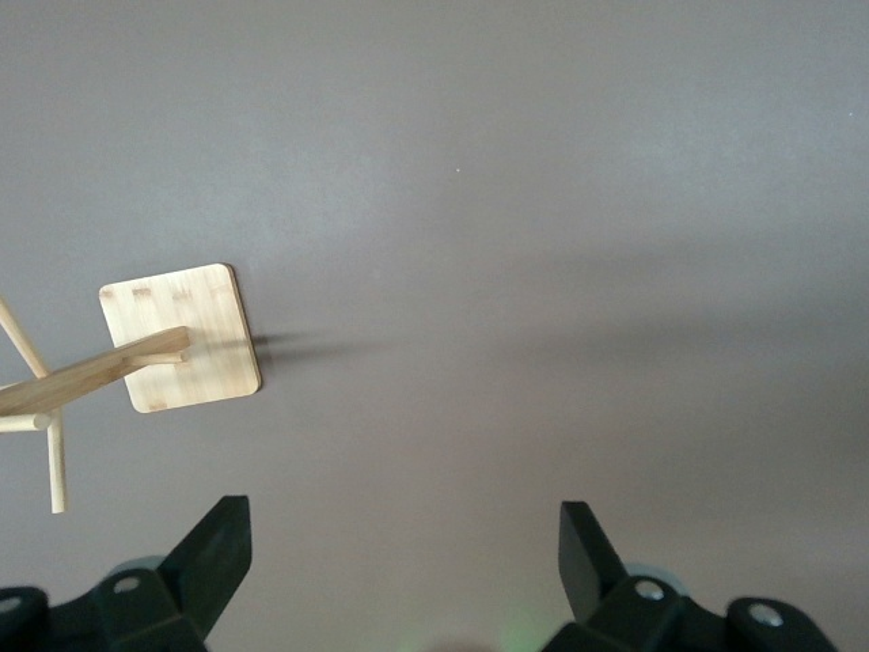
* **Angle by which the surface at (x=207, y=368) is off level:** 0°
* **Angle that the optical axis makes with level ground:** 79°
